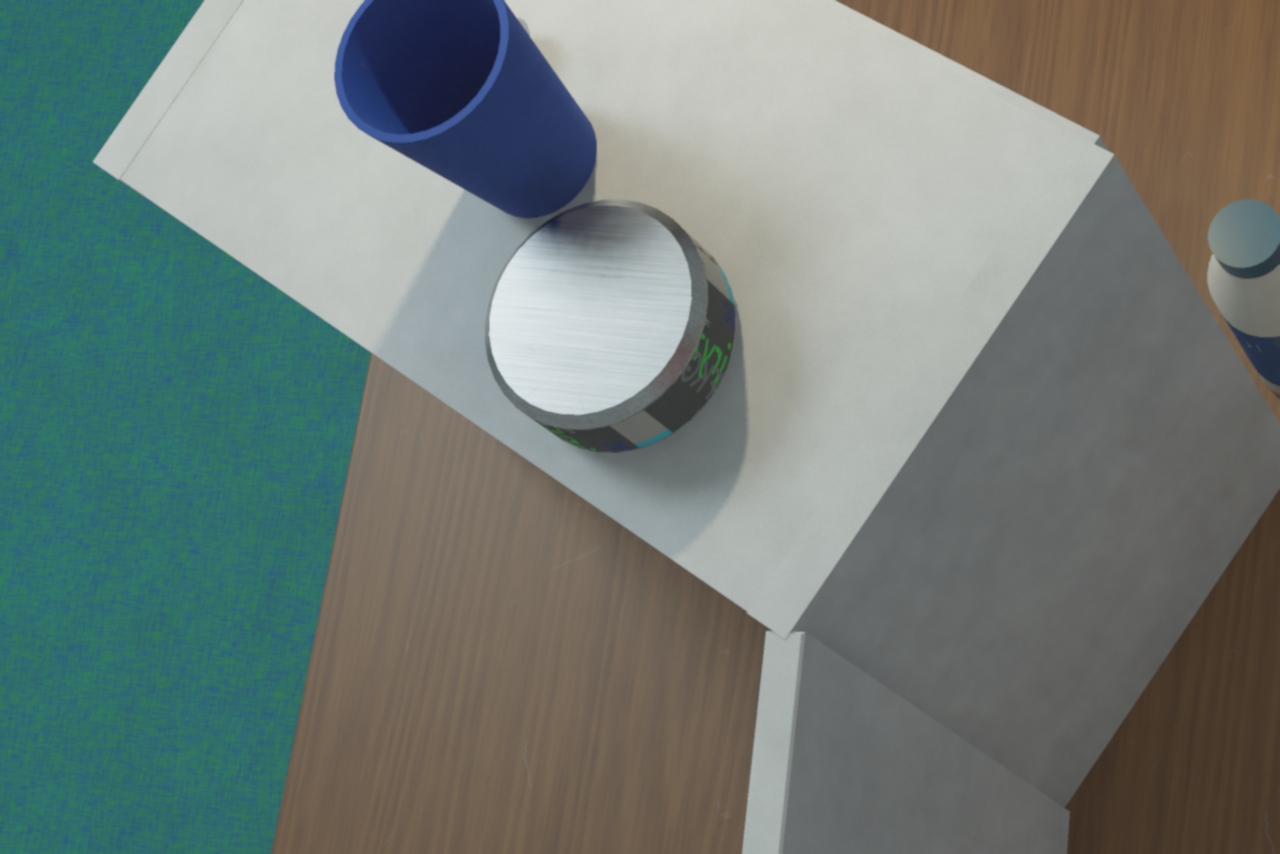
Which is nearer to the camera, would you say: the can at (610, 326) or pixel (752, 721)? Answer in a sentence.
The nearer one is the can at (610, 326).
Depth estimate for the cup at (438, 73), please. Tell me briefly.
Approximately 91.9 centimetres.
How far from the camera would you say pixel (52, 583) is? Answer in a sentence.
It's roughly 242.9 centimetres from the lens.
is pixel (1257, 288) closer than 70 centimetres to the camera
nope
From the camera, how far is pixel (1268, 409)? Tell me briefly.
Close to 108.0 centimetres.
Pixel (982, 66) or pixel (11, 714), farther from camera? Tell me briefly.
Farther: pixel (11, 714)
Camera distance of pixel (1093, 601)? Tell me briefly.
103.7 centimetres or so.
